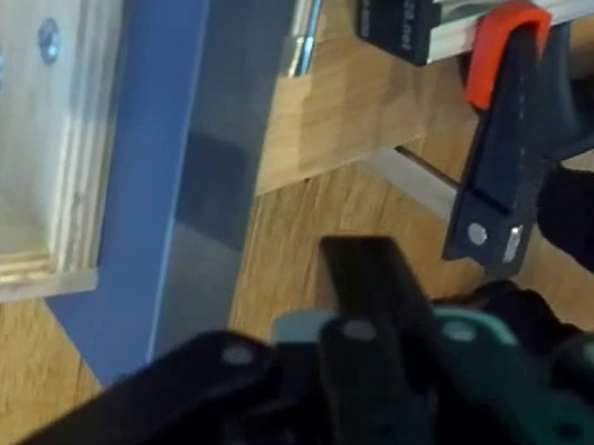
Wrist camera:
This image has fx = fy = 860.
Query: Give the depth of the point at (538,181) relative to the camera. Give it in inches. Return JSON.
Result: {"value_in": 13.3}
Query: I need to know which of the point at (183,403) and the point at (328,66) is farther from the camera. Return JSON.
Result: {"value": "point at (328,66)"}
Query: Next: the point at (418,61) or the point at (0,331), which is closer to the camera? Return JSON.
Result: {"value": "point at (418,61)"}
Query: Determine the distance from the point at (418,61) to the point at (0,331). Give it in inches. Return JSON.
Result: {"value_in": 37.1}
Query: Measure how far the point at (183,403) and the point at (415,77) are from each other. Give it in inches. Return JSON.
Result: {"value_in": 11.0}
